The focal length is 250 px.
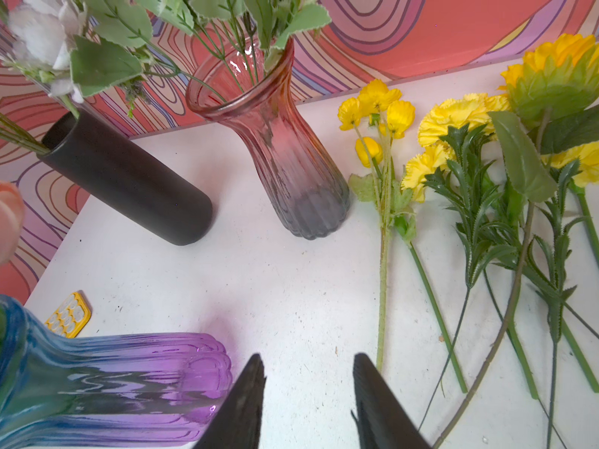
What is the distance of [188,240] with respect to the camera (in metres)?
0.443

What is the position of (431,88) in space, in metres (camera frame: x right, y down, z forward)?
(0.217, -0.209, 0.406)

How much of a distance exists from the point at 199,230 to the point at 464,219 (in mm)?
390

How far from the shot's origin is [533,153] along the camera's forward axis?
8.19 inches

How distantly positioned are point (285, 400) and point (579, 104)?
401 mm

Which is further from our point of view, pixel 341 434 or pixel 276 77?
pixel 341 434

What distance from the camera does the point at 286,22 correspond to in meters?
0.163

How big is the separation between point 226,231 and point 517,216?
395 mm

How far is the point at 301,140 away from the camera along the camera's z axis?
0.840ft

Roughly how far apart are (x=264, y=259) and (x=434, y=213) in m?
0.240

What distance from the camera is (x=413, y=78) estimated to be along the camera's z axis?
0.445m

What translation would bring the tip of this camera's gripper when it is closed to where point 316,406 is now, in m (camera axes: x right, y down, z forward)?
(0.014, 0.131, 0.173)

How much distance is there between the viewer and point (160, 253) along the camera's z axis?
467 mm

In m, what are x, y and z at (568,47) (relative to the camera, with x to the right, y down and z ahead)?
(0.233, -0.143, 0.211)

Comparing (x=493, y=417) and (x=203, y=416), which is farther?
(x=203, y=416)

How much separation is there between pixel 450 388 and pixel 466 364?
26mm

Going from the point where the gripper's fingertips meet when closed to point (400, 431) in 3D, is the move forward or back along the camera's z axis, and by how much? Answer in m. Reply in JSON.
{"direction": "back", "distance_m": 0.035}

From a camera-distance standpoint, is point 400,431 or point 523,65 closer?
point 400,431

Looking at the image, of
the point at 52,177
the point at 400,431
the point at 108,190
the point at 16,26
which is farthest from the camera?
the point at 52,177

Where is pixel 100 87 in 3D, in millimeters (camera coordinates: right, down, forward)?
(-144, -93, 186)

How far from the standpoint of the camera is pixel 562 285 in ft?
0.716

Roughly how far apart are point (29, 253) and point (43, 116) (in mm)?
311

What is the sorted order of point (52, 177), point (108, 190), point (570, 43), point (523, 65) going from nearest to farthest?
point (570, 43) → point (523, 65) → point (108, 190) → point (52, 177)

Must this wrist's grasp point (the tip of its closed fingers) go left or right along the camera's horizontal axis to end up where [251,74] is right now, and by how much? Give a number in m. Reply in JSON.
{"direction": "left", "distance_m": 0.045}

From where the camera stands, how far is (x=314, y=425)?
0.261 m

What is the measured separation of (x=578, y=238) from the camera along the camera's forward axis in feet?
0.802

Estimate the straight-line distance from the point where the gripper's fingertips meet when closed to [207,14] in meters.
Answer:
0.205
